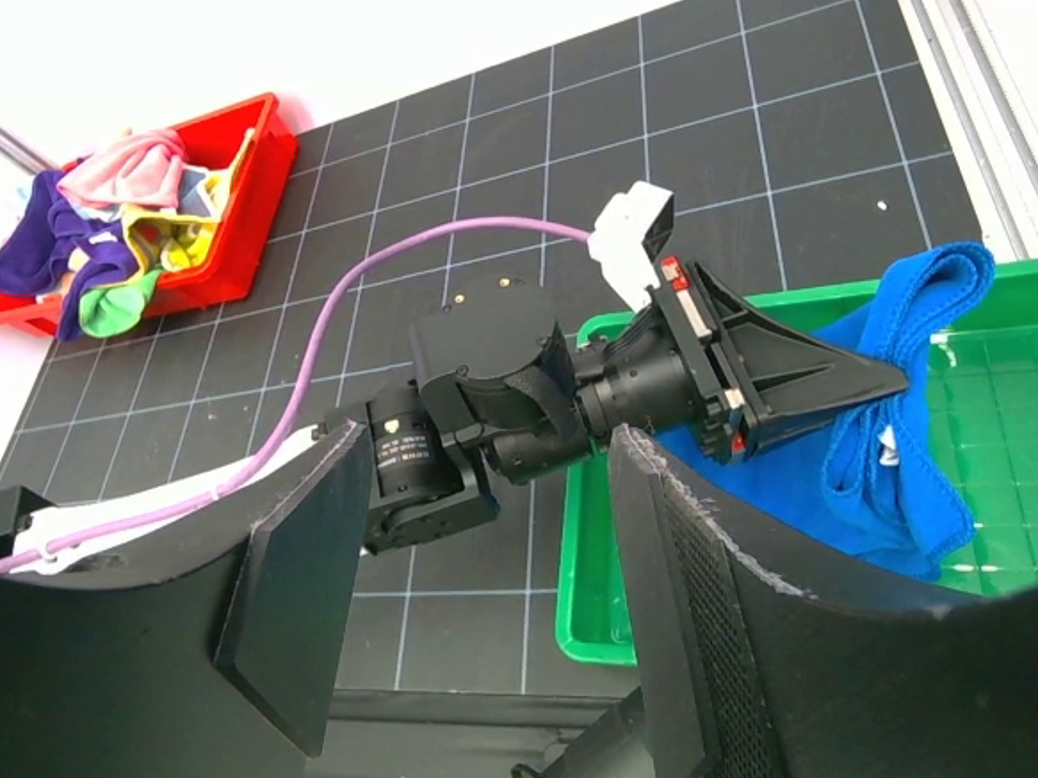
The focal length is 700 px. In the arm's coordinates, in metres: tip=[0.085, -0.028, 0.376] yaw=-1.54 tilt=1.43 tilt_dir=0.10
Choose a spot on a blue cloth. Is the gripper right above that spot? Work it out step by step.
Blue cloth: pixel (898, 517)
Spot straight below the gripper: (744, 662)
Offset right in the image: about 0.097 m
Offset up in the image: about 0.046 m
Image right, in the arm's axes = (cos(yaw), sin(yaw)) = (cos(-1.54), sin(-1.54)) = (0.031, -1.000)
Image up, in the arm's axes = (-sin(yaw), cos(yaw)) = (1.000, 0.031)
Move = offset right * image right + offset up * image up = 0.097 * (0.031, -1.000) + 0.046 * (1.000, 0.031) = (0.049, -0.096) m
Goal = tip + move = (0.085, -0.028) + (0.049, -0.096) = (0.134, -0.124) m
Length of the move = sqrt(0.049^2 + (-0.096)^2) = 0.108 m
Lined up (within 0.02 m)? 0.108 >= 0.02, so no
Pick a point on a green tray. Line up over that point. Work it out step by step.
Green tray: pixel (997, 383)
Spot straight below the gripper: (744, 662)
Offset right in the image: about 0.186 m
Offset up in the image: about 0.156 m
Image right, in the arm's axes = (cos(yaw), sin(yaw)) = (cos(-1.54), sin(-1.54)) = (0.031, -1.000)
Image up, in the arm's axes = (-sin(yaw), cos(yaw)) = (1.000, 0.031)
Move = offset right * image right + offset up * image up = 0.186 * (0.031, -1.000) + 0.156 * (1.000, 0.031) = (0.162, -0.181) m
Goal = tip + move = (0.085, -0.028) + (0.162, -0.181) = (0.247, -0.209) m
Length of the move = sqrt(0.162^2 + (-0.181)^2) = 0.243 m
Lined up to begin with (within 0.02 m)? 0.243 >= 0.02, so no
